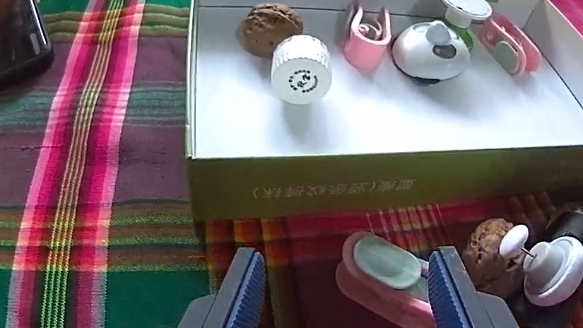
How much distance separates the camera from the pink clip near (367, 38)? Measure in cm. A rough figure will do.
I'd estimate 22 cm.
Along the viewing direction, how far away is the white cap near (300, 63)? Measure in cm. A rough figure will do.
The white cap near (300, 63) sits about 18 cm away.
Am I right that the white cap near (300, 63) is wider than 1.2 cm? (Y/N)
Y
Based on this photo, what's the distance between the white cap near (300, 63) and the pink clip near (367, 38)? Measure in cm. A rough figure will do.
It comes to 5 cm.
